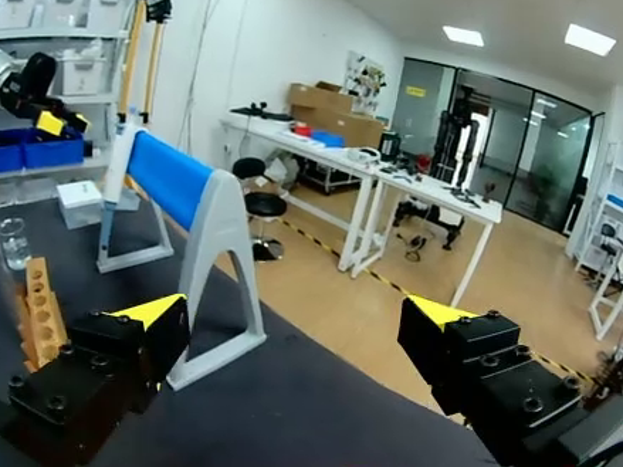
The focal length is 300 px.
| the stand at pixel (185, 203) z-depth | 29 cm |
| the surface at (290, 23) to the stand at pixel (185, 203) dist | 343 cm |
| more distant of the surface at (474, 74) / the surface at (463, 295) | the surface at (474, 74) |
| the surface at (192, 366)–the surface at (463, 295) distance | 216 cm |
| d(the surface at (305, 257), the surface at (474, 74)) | 487 cm |
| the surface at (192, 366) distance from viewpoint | 34 cm |
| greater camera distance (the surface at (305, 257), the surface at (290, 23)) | the surface at (290, 23) |
